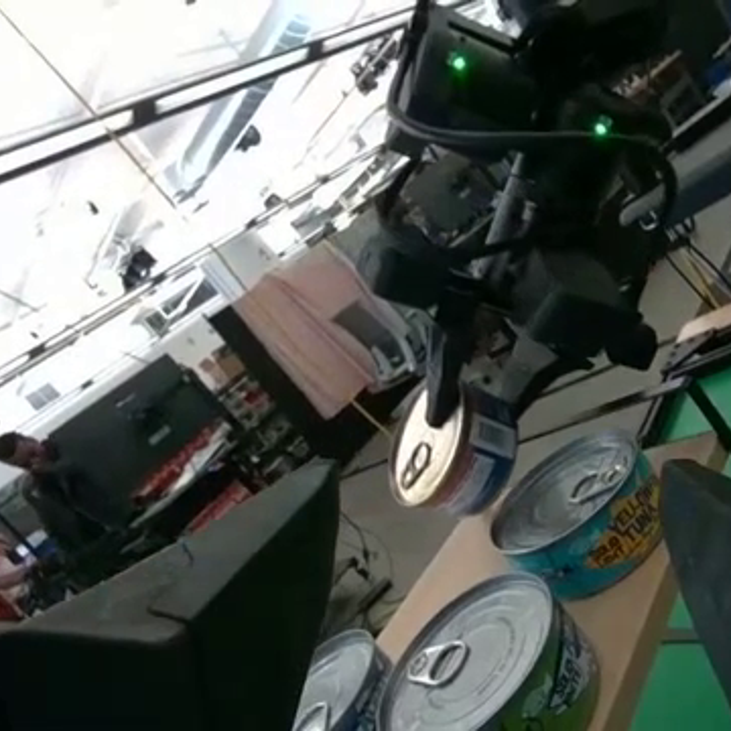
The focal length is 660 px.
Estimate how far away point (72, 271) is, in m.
4.399
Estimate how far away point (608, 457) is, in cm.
31.6
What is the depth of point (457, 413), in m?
0.378
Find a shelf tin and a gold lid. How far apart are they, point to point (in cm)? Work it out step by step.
Shelf tin: at (589, 510), depth ≈ 28.3 cm
Gold lid: at (431, 466), depth ≈ 38.2 cm
Difference across the image ≈ 7.0 cm
Depth difference = 38.2 − 28.3 = 9.9 cm
Distance = √(difference across the image² + depth difference²) = √(7.0² + 9.9²) = 12.1 cm
